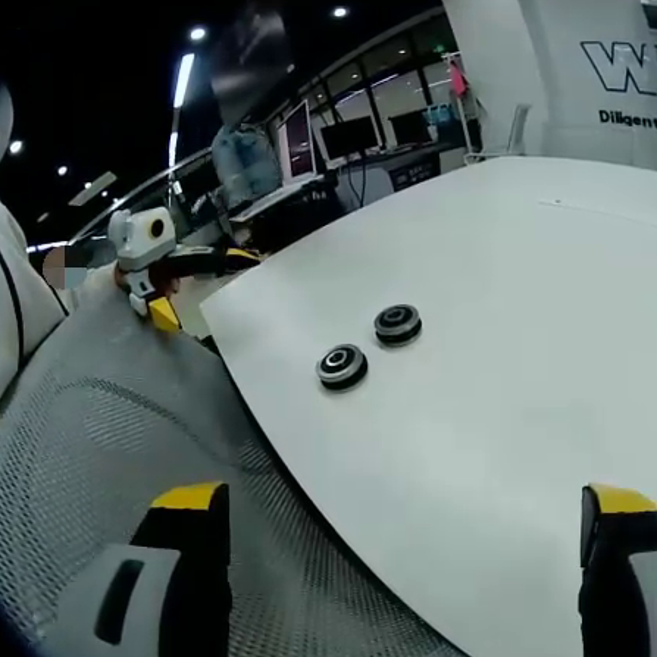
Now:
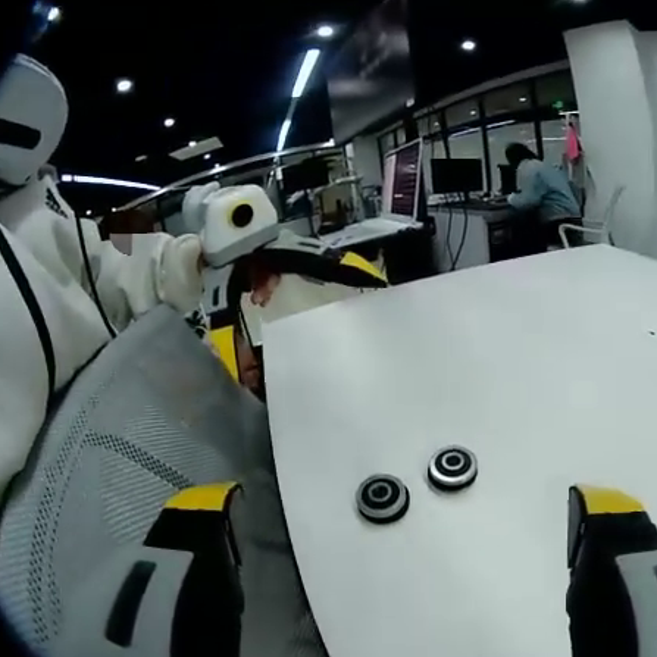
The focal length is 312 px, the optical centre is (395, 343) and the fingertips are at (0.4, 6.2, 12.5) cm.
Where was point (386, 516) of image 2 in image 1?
[346, 377]
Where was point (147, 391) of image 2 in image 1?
[106, 347]
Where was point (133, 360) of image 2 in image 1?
[88, 328]
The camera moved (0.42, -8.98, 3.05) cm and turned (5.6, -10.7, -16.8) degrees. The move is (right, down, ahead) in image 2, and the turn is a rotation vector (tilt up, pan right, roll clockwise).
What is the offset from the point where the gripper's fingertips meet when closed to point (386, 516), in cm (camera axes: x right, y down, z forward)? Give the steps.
In image 1: (346, 377)
Lens distortion: too large to triangulate
Estimated depth: about 21.5 cm
Right of the camera: about -0.7 cm
Down from the camera: about 13.4 cm
Offset = (right, down, depth) - fingertips = (-0.7, 13.4, 21.5) - (0.4, 6.2, 12.5) = (-1.1, 7.2, 9.0) cm
Between the fingers? no
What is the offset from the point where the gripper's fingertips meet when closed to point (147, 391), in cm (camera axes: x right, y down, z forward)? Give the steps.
In image 1: (106, 347)
Lens distortion: too large to triangulate
Estimated depth: about 20.4 cm
Right of the camera: about -21.4 cm
Down from the camera: about 4.2 cm
Offset = (right, down, depth) - fingertips = (-21.4, 4.2, 20.4) - (0.4, 6.2, 12.5) = (-21.8, -2.0, 7.9) cm
Between the fingers? no
